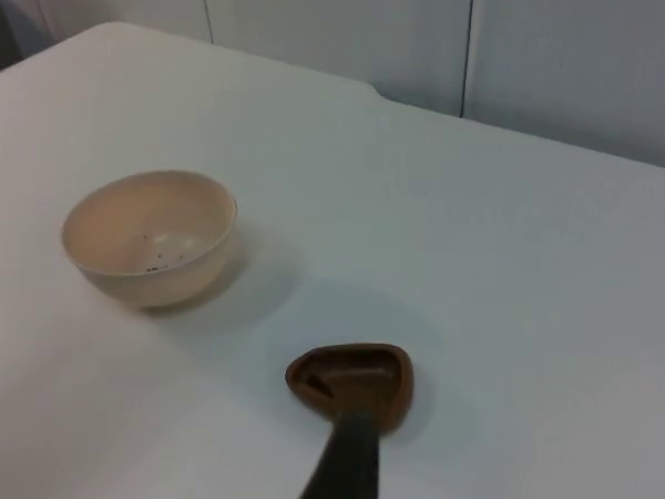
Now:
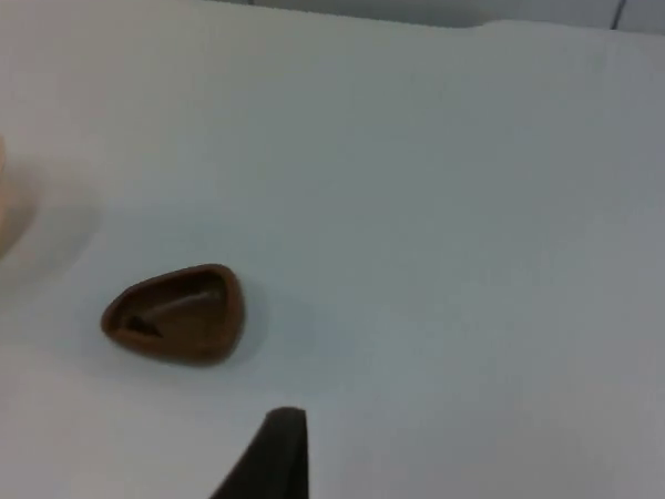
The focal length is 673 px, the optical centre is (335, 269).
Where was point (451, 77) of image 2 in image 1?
[655, 211]
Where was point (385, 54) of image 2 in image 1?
[589, 179]
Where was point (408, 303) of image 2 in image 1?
[575, 424]
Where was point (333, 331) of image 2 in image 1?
[494, 433]
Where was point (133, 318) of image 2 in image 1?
[313, 377]
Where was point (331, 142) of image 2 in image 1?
[522, 253]
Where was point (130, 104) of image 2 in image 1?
[343, 188]
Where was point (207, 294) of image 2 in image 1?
[381, 370]
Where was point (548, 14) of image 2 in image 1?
out of view
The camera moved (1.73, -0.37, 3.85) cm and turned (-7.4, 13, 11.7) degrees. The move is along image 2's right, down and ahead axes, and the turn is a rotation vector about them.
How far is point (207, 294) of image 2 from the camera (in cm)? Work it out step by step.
Same point in image 1: (381, 370)
Lens distortion: small
Without the rotation = (381, 370) rotated by (7.4, -13, -11.7) degrees = (239, 287)
Parallax in x = 239 - 207 = 32 px
Pixels from centre = 239 - 335 = -96 px
Depth = (focal length × move right - pixels from centre × move ahead) / parallax = (673 × 1.73 - (-96) × 3.85) / 32 = (1164.29 - (-369.6)) / 32 = 1533.89 / 32 = 47.9 cm
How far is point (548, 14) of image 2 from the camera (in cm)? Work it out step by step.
Same point in image 1: out of view, so can't triangulate
Estimated depth ≈ 70.7 cm
